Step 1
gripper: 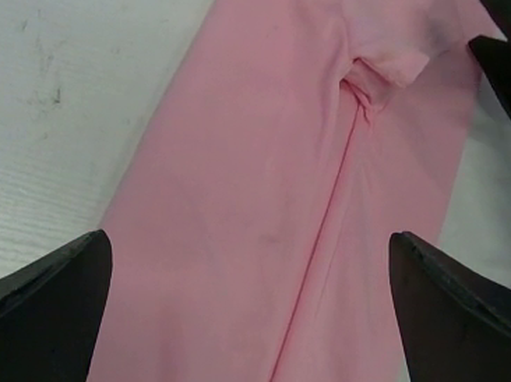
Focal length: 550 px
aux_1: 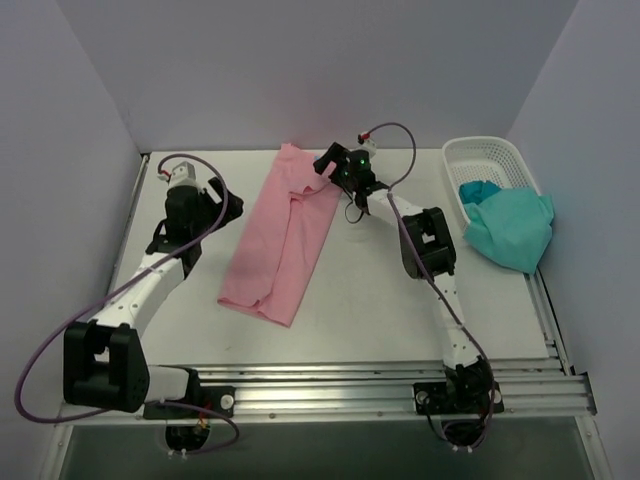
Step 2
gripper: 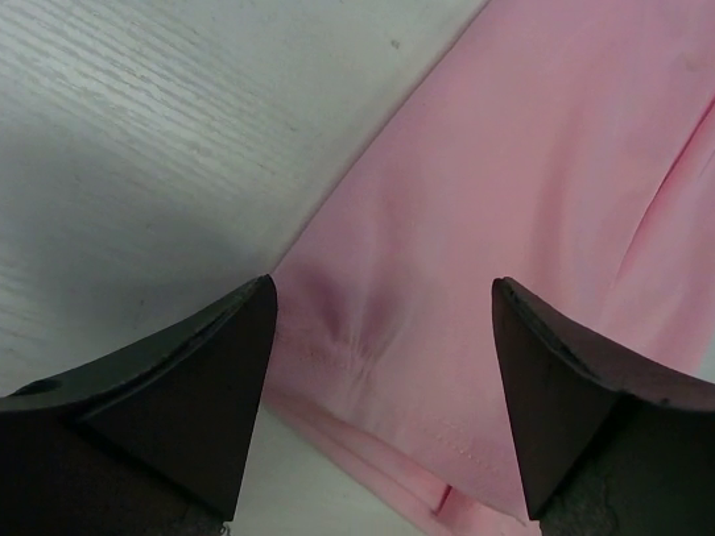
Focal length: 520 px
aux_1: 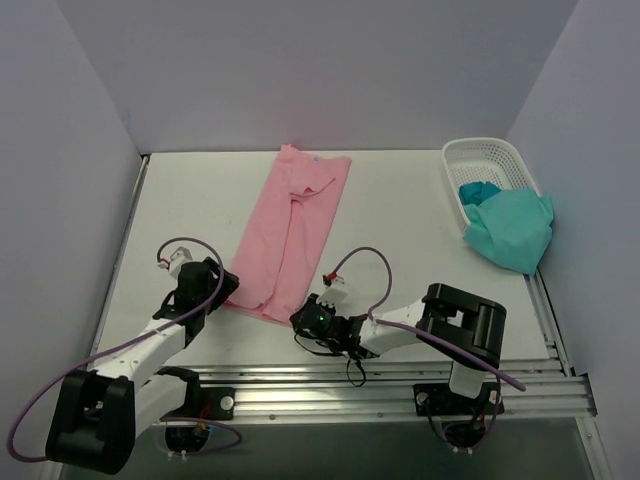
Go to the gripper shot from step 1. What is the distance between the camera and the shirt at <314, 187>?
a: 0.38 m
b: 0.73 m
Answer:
a
